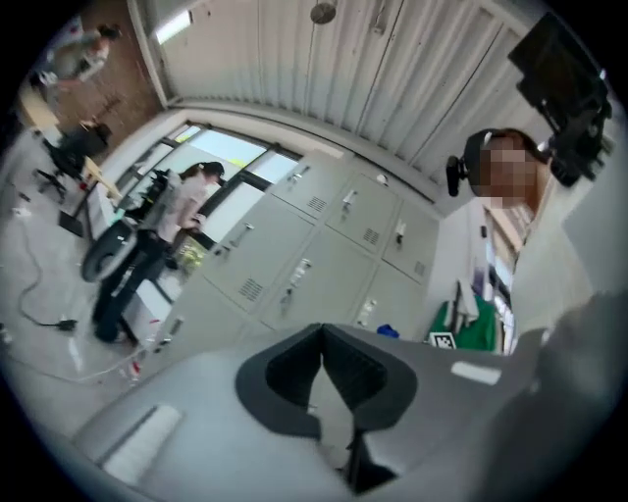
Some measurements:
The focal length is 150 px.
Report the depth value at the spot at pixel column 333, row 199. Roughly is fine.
The spot at pixel column 333, row 199 sits about 70 cm away.
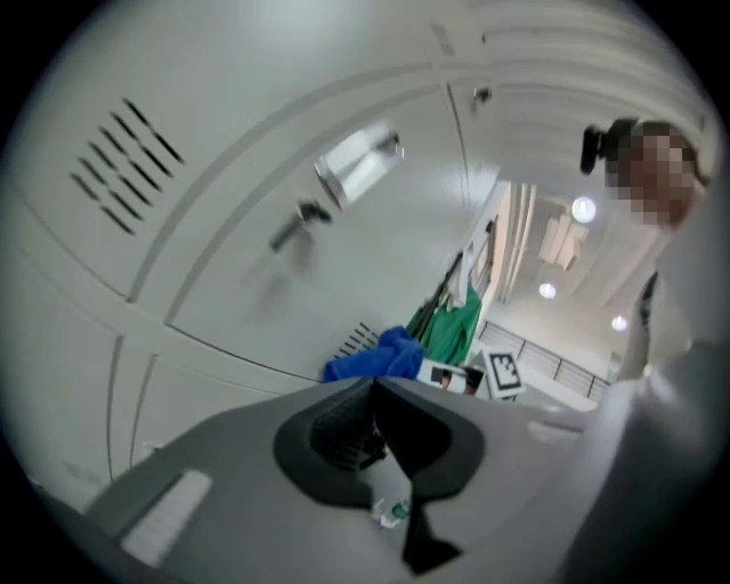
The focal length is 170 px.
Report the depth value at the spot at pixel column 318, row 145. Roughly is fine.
The spot at pixel column 318, row 145 sits about 11 cm away.
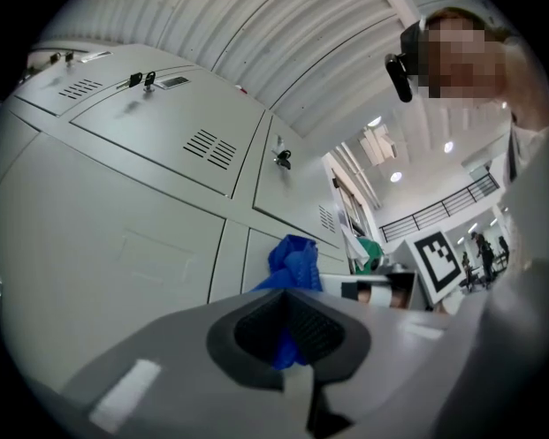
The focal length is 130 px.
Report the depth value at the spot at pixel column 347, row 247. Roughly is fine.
The spot at pixel column 347, row 247 sits about 87 cm away.
